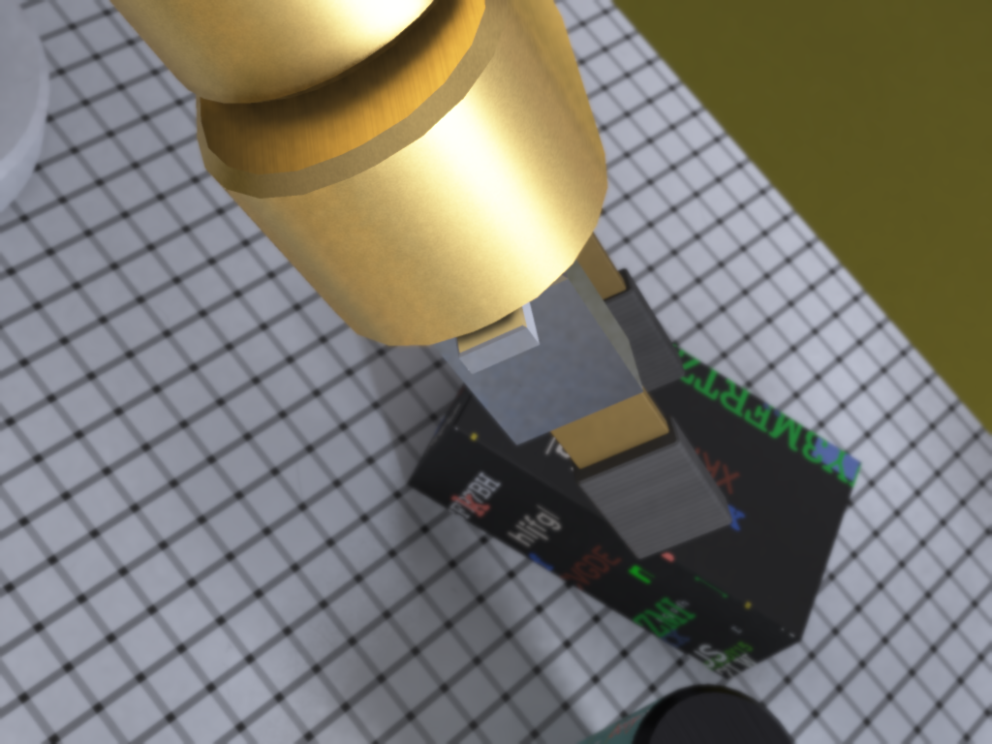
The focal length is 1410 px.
whether pixel (789, 643) is farther from the viewer than pixel (529, 332)
=> Yes
Tell me which of pixel (289, 586) and pixel (580, 341) sits nearer to the lens.
=> Should be pixel (580, 341).
Given pixel (835, 327) and pixel (541, 260), return the one farther from the camera.
=> That would be pixel (835, 327).
